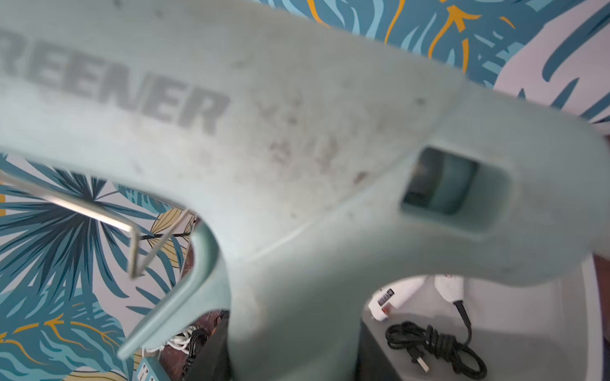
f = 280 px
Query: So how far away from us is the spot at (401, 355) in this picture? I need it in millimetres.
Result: 416 millimetres.
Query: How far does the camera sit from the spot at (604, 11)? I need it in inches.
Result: Roughly 11.6 inches.
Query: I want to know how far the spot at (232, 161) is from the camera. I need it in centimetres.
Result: Its depth is about 4.9 centimetres.
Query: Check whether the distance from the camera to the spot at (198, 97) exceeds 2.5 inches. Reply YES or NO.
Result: NO
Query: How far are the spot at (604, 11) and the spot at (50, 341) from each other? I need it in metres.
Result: Around 1.021 metres, point to point.
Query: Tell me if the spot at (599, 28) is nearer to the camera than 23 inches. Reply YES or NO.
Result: YES
